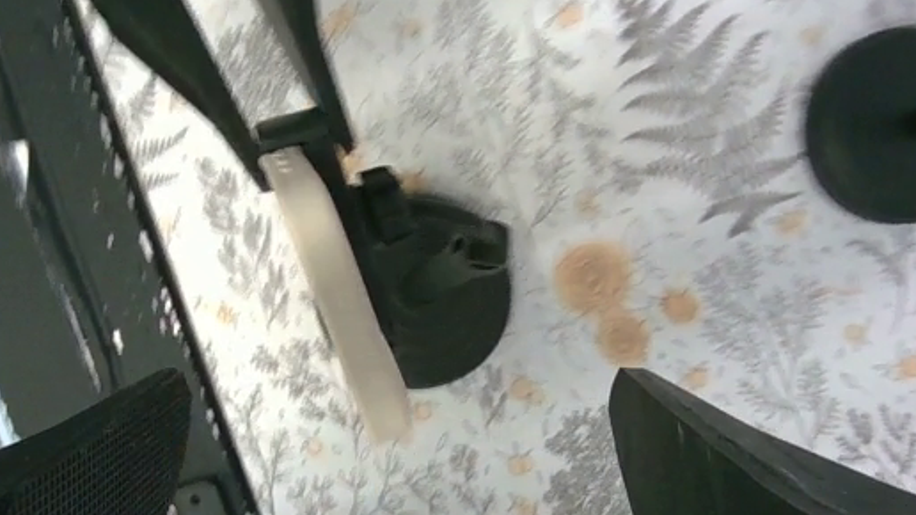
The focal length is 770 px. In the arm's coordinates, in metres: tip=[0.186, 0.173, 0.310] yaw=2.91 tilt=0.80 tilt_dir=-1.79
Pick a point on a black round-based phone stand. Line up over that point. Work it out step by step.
Black round-based phone stand: pixel (872, 105)
Where the gripper would land: (417, 286)
Gap right in the picture ≈ 0.258 m
Gap up in the picture ≈ 0.102 m
Picture right, in the arm's axes = (cos(yaw), sin(yaw)) = (cos(2.91), sin(2.91)) = (-0.973, 0.230)
Picture up, in the arm's axes = (-sin(yaw), cos(yaw)) = (-0.230, -0.973)
Move = gap right × picture right + gap up × picture up = 0.258 × (-0.973, 0.230) + 0.102 × (-0.230, -0.973) = (-0.274, -0.040) m
Goal = tip + move = (0.186, 0.173) + (-0.274, -0.040) = (-0.088, 0.133) m
Distance to move = √((-0.274)² + (-0.040)²) = 0.277 m
Lined up before moving (within 0.02 m)? 0.277 ≥ 0.02, so no
